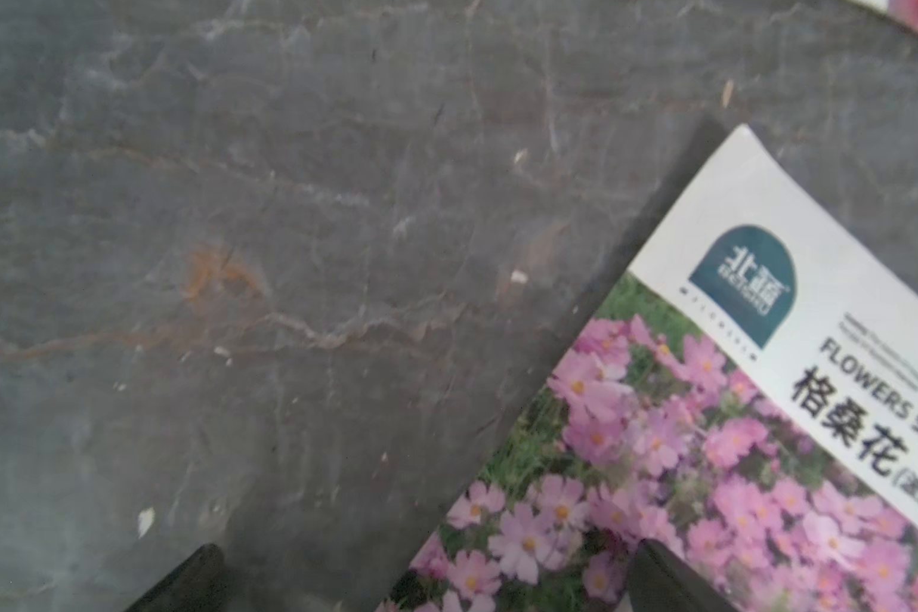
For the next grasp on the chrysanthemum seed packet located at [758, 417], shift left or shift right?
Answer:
Going by the photo, right.
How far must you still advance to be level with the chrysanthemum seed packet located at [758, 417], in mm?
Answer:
Still 21 millimeters.
